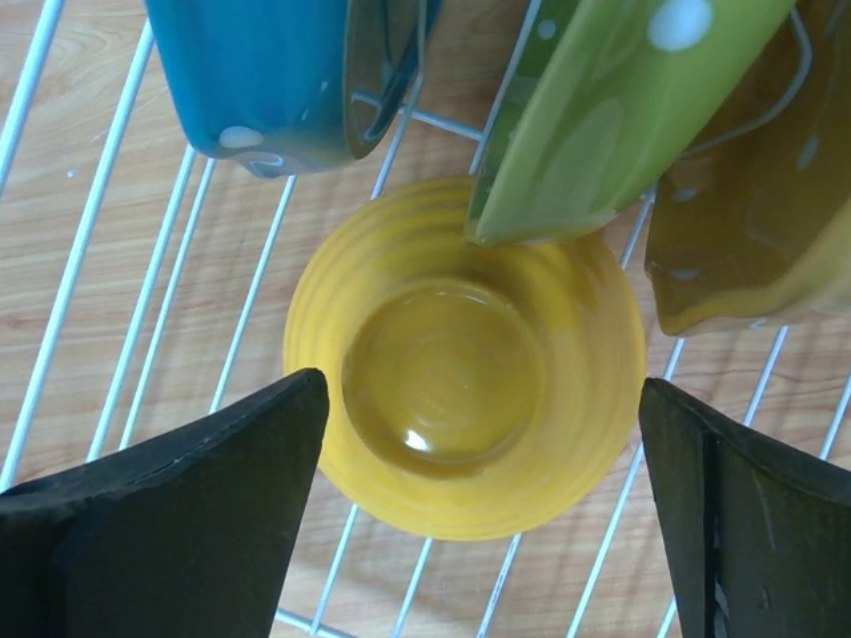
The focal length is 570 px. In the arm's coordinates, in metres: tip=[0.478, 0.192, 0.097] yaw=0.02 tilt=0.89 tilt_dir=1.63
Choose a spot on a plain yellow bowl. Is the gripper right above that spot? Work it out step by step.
Plain yellow bowl: at (464, 360)
Where the gripper would land: (480, 384)
Gap right in the image ~ -0.004 m
Gap up in the image ~ 0.007 m
Image right, in the arm's axes = (cos(yaw), sin(yaw)) = (cos(0.02), sin(0.02)) = (1.000, 0.020)
Image up, in the arm's axes = (-sin(yaw), cos(yaw)) = (-0.020, 1.000)
Move = gap right * image right + gap up * image up = -0.004 * (1.000, 0.020) + 0.007 * (-0.020, 1.000) = (-0.004, 0.007) m
Goal = tip + move = (0.478, 0.192) + (-0.004, 0.007) = (0.474, 0.199) m
Distance to move = sqrt((-0.004)**2 + 0.007**2) = 0.008 m
Lined up (within 0.02 m)? 0.008 < 0.02, so yes
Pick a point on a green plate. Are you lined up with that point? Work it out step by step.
Green plate: at (611, 113)
Where the gripper would land: (480, 384)
Gap right in the image ~ 0.025 m
Gap up in the image ~ 0.043 m
Image right, in the arm's axes = (cos(yaw), sin(yaw)) = (cos(0.02), sin(0.02)) = (1.000, 0.020)
Image up, in the arm's axes = (-sin(yaw), cos(yaw)) = (-0.020, 1.000)
Move = gap right * image right + gap up * image up = 0.025 * (1.000, 0.020) + 0.043 * (-0.020, 1.000) = (0.024, 0.043) m
Goal = tip + move = (0.478, 0.192) + (0.024, 0.043) = (0.502, 0.235) m
Distance to move = sqrt(0.024**2 + 0.043**2) = 0.049 m
Lined up (within 0.02 m)? 0.049 >= 0.02, so no
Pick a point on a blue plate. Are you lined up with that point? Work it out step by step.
Blue plate: at (284, 72)
Where the gripper would land: (480, 384)
Gap right in the image ~ -0.023 m
Gap up in the image ~ 0.055 m
Image right, in the arm's axes = (cos(yaw), sin(yaw)) = (cos(0.02), sin(0.02)) = (1.000, 0.020)
Image up, in the arm's axes = (-sin(yaw), cos(yaw)) = (-0.020, 1.000)
Move = gap right * image right + gap up * image up = -0.023 * (1.000, 0.020) + 0.055 * (-0.020, 1.000) = (-0.024, 0.055) m
Goal = tip + move = (0.478, 0.192) + (-0.024, 0.055) = (0.454, 0.247) m
Distance to move = sqrt((-0.024)**2 + 0.055**2) = 0.060 m
Lined up (within 0.02 m)? 0.060 >= 0.02, so no
